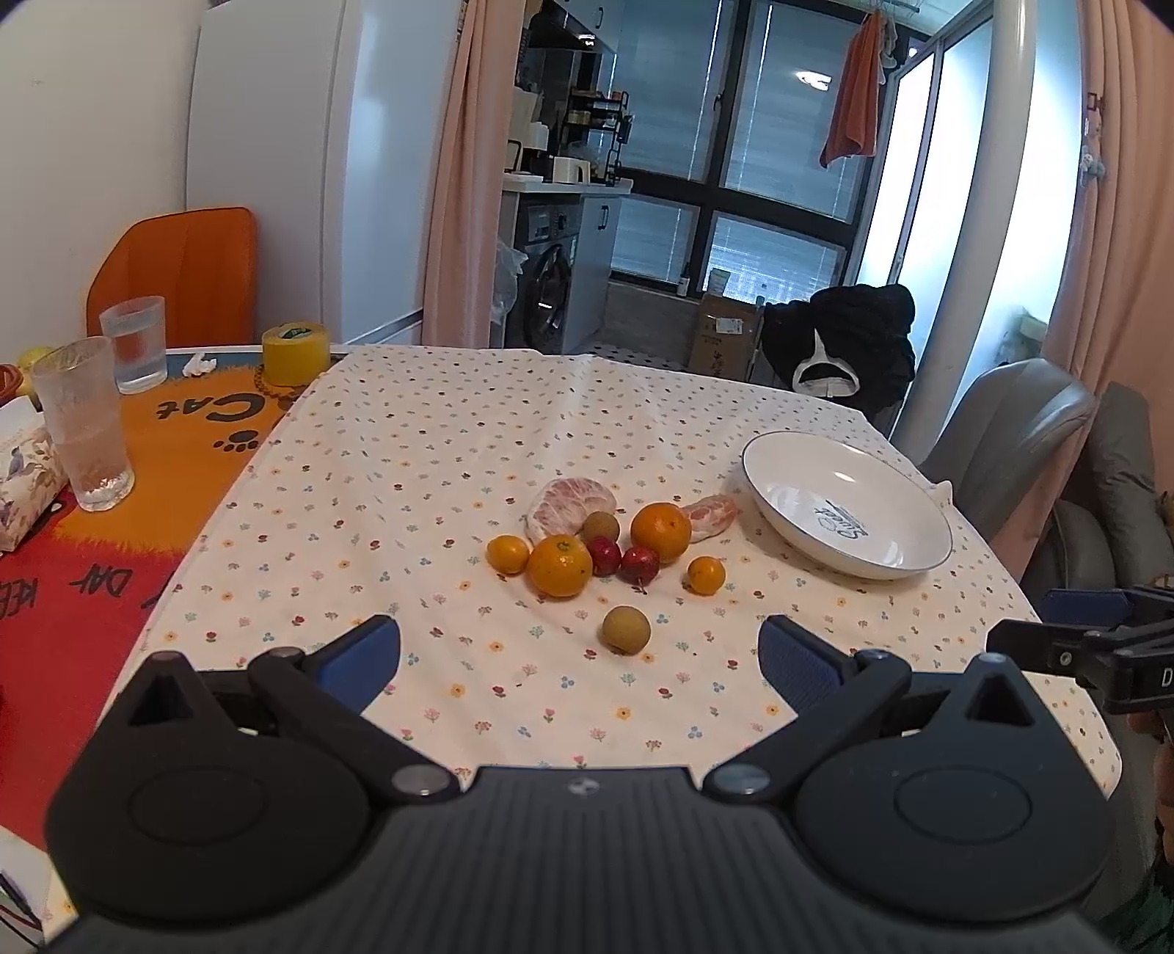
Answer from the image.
If a grayscale depth render shows close things white and distant things black, which would be whiter, the lone brown longan or the yellow tape roll? The lone brown longan.
To widen the gap between the lone brown longan and the yellow tape roll by nudging only the yellow tape roll, which side of the yellow tape roll do you touch, right or left, in the camera's view? Right.
If this image were projected onto a see-through screen, is the empty white plate located at x=793, y=470 on the right or left for viewers on the projector's side? Right.
To move the lone brown longan onto the spot of the yellow tape roll by the shortest path, which way does it go in the image, left or right? Left.
The empty white plate located at x=793, y=470 would vanish from the frame earliest under a pan in which direction, right or left? Left.
If an ultrasonic sensor beside the lens pinged both, which echo would return last: the lone brown longan or the yellow tape roll? The yellow tape roll.
